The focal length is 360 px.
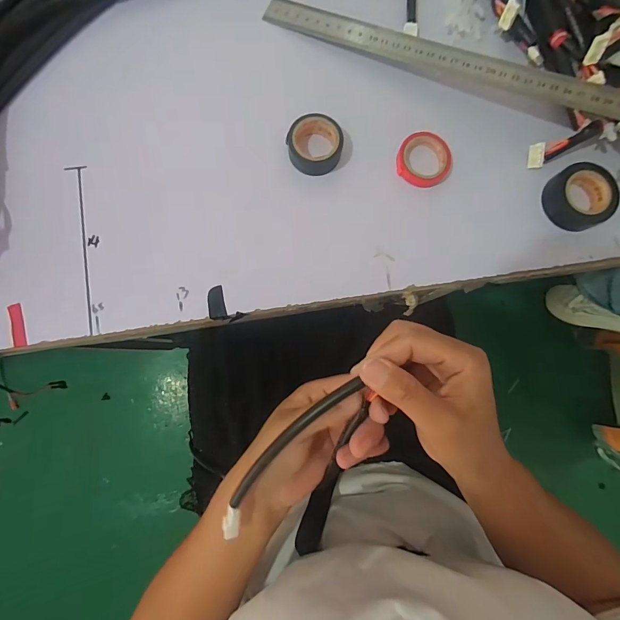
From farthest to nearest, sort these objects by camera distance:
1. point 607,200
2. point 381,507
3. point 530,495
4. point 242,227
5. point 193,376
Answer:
1. point 193,376
2. point 242,227
3. point 381,507
4. point 607,200
5. point 530,495

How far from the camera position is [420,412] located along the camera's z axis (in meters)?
0.211

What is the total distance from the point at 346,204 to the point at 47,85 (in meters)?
0.305

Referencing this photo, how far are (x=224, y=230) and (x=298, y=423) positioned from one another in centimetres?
27.3

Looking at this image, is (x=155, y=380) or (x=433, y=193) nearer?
(x=433, y=193)

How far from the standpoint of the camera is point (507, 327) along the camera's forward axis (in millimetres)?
1106

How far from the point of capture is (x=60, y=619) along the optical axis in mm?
1440

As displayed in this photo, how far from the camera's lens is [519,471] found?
252mm

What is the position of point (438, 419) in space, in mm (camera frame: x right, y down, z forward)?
(76, 64, 210)

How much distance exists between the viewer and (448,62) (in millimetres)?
294

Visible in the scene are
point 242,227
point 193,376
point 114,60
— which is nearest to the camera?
point 114,60

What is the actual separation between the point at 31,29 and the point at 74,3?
0.136ft

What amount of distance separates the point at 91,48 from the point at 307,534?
0.486 meters

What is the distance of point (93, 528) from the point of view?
150.6 centimetres

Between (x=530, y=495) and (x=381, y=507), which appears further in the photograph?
(x=381, y=507)

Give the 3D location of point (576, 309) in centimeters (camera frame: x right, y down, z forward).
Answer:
(73.6, -0.2, 98.5)

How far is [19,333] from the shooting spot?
0.274 metres

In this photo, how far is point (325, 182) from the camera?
1.416 feet

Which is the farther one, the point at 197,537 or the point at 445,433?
the point at 197,537

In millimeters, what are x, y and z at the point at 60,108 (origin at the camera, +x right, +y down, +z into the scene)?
(-215, -174, 308)

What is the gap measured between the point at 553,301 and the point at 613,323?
0.553 feet

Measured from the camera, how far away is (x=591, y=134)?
28.3 cm

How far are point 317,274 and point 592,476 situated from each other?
1.126 meters
